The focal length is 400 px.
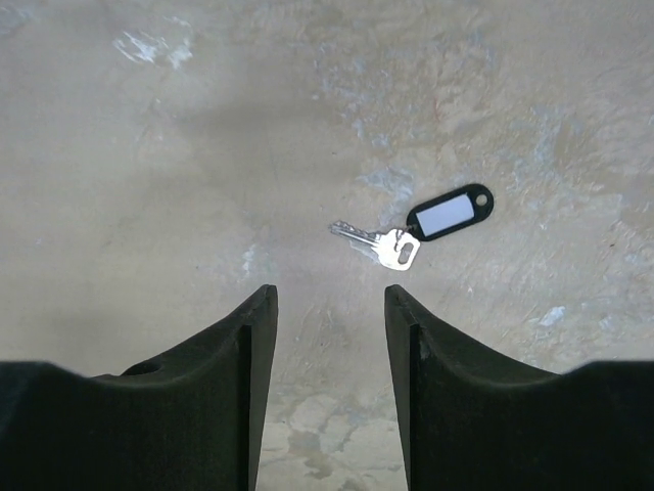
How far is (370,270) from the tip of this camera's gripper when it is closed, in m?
0.099

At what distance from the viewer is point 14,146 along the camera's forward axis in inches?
9.95

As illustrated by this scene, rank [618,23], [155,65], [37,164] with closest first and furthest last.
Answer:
1. [618,23]
2. [155,65]
3. [37,164]

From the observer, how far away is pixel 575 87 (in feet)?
0.643

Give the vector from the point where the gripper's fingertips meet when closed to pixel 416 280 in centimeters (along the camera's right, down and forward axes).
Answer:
(5.1, 0.2, 9.4)

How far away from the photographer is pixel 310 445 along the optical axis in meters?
0.301

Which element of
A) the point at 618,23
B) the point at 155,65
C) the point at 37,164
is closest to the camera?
the point at 618,23

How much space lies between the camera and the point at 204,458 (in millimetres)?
69

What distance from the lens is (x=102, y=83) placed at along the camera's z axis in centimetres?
23.0

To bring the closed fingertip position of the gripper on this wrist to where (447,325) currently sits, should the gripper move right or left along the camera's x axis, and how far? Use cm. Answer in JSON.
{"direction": "right", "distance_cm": 3.0}

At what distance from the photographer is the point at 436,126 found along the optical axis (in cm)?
21.2

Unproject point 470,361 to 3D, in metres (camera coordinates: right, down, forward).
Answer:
(0.027, 0.022, 0.078)

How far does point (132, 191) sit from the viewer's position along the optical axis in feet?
0.825

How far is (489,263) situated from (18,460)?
232 mm

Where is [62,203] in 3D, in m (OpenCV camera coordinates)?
(-0.179, -0.031, 0.262)

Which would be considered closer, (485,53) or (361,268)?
(485,53)

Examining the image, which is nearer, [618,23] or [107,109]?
[618,23]

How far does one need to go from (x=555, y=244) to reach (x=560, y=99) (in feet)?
0.253

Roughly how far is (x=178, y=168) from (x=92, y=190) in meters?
0.063

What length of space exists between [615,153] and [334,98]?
14.8cm

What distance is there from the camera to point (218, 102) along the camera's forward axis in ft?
0.737

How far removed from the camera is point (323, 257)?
247 mm

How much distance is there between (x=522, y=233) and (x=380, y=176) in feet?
0.282

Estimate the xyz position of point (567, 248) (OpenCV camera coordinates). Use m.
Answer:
(0.131, -0.002, 0.223)

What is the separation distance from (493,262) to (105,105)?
245 millimetres

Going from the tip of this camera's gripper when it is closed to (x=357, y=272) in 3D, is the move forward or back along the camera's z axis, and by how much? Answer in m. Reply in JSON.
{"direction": "forward", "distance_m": 0.098}
